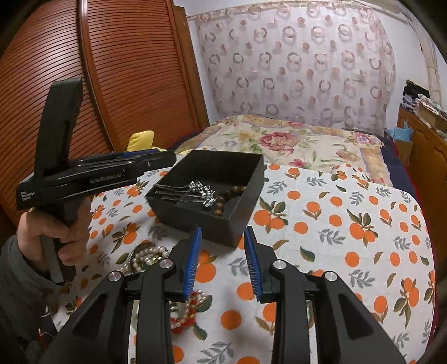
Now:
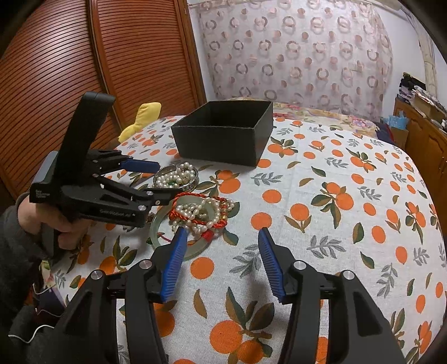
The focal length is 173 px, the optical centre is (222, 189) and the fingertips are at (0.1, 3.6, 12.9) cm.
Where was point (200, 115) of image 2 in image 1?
[182, 169]
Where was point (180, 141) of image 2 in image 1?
[158, 209]
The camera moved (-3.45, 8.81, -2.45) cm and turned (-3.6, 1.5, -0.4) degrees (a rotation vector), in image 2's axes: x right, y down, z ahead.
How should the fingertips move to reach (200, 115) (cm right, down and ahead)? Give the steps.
In image 1: (182, 169)
Lens distortion: too large to triangulate
Depth ≈ 29.7 cm
Right of the camera ≈ -4.0 cm
Down from the camera ≈ -13.6 cm
From the fingertips = (right, down, depth) - fingertips = (-4.0, -13.6, 29.7) - (0.1, 3.6, 12.9) = (-4.1, -17.2, 16.8) cm
Between the fingers? no
